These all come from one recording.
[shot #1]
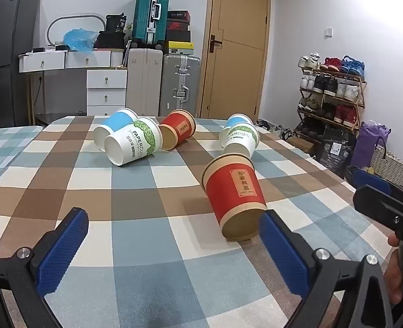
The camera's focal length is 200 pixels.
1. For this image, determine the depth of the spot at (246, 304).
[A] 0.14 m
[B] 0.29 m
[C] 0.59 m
[A] 0.14 m
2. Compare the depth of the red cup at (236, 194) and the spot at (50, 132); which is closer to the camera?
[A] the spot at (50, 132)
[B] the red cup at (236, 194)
[B] the red cup at (236, 194)
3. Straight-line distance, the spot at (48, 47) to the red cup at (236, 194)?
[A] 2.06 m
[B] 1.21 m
[A] 2.06 m
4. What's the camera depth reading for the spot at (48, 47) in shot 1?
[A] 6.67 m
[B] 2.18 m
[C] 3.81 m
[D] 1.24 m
[D] 1.24 m
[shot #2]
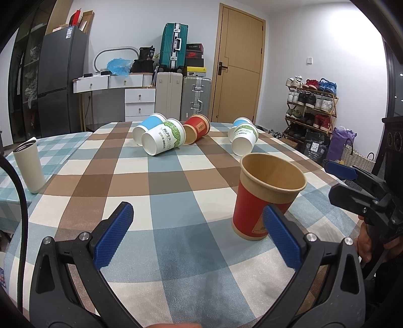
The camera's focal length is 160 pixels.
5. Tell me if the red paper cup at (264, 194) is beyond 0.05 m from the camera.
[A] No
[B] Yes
[B] Yes
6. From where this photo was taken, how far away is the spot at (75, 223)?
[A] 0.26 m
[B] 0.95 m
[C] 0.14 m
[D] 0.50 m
[C] 0.14 m
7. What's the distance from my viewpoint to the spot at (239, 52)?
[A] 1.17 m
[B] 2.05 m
[B] 2.05 m
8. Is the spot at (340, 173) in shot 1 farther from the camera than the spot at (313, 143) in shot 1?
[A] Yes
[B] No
[B] No
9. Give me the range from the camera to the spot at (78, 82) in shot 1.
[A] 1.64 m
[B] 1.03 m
[A] 1.64 m
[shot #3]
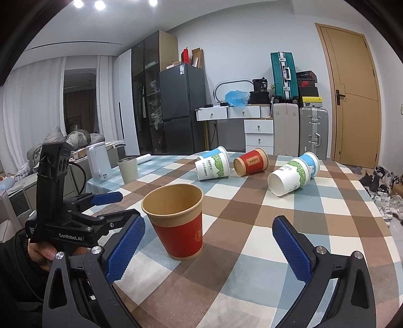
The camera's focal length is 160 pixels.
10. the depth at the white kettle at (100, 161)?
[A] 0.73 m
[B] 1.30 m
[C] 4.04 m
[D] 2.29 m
[A] 0.73 m
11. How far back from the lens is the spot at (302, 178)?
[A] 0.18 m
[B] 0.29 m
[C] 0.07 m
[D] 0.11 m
[B] 0.29 m
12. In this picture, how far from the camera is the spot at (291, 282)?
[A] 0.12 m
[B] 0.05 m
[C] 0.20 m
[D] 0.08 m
[A] 0.12 m
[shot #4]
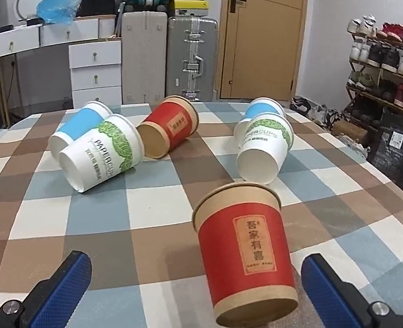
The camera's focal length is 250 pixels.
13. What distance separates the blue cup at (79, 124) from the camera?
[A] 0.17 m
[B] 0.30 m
[B] 0.30 m
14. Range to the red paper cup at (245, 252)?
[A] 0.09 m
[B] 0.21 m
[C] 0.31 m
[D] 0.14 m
[D] 0.14 m
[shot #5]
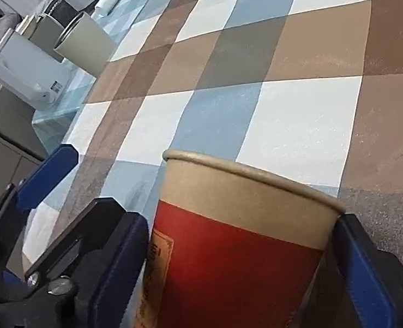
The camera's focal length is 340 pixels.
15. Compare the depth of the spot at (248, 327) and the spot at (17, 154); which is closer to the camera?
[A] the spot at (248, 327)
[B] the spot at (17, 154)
[A] the spot at (248, 327)
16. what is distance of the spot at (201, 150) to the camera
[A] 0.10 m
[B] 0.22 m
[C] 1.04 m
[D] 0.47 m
[B] 0.22 m
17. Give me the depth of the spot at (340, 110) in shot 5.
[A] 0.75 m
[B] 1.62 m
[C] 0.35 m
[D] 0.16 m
[D] 0.16 m
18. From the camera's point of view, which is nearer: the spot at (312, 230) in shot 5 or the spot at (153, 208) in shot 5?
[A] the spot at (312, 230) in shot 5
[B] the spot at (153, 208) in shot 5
[A] the spot at (312, 230) in shot 5
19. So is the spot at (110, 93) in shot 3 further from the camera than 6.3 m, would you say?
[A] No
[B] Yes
[A] No
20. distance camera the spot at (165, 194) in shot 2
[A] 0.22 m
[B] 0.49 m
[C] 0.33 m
[A] 0.22 m
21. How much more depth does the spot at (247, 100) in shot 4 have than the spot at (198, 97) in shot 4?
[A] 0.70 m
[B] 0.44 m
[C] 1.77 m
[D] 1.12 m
[A] 0.70 m
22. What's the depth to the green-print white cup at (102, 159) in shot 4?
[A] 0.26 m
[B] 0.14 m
[A] 0.26 m
